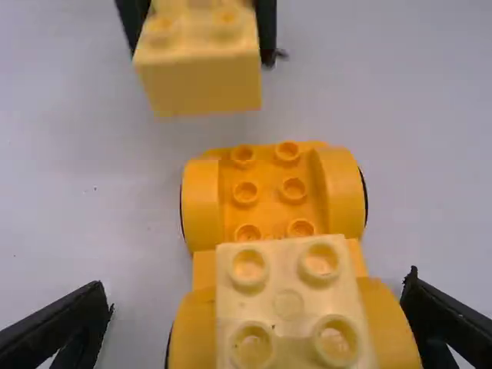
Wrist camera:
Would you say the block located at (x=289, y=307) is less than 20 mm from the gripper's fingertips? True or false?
False
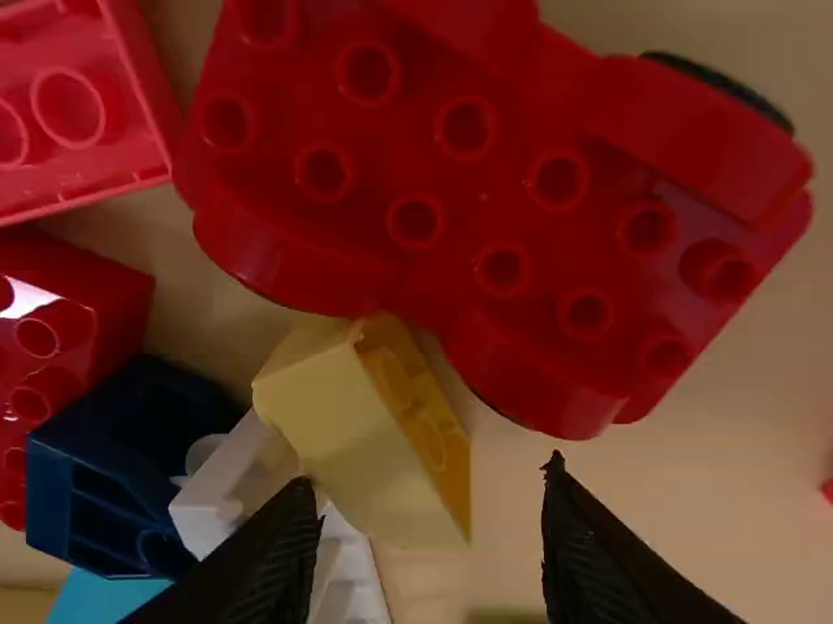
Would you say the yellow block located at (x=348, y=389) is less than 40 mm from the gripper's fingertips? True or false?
True
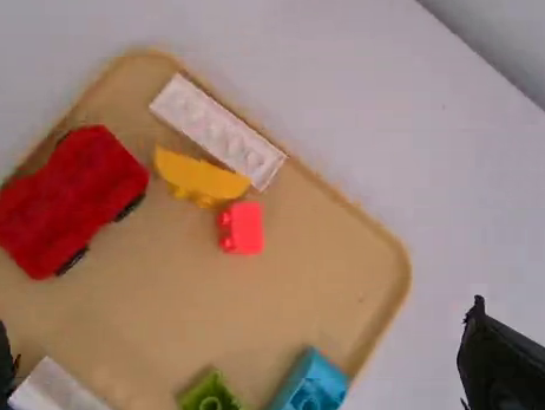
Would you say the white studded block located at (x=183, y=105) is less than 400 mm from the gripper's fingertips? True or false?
True
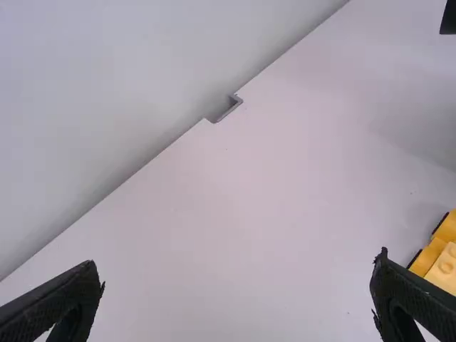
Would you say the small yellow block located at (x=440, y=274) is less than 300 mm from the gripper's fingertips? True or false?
True
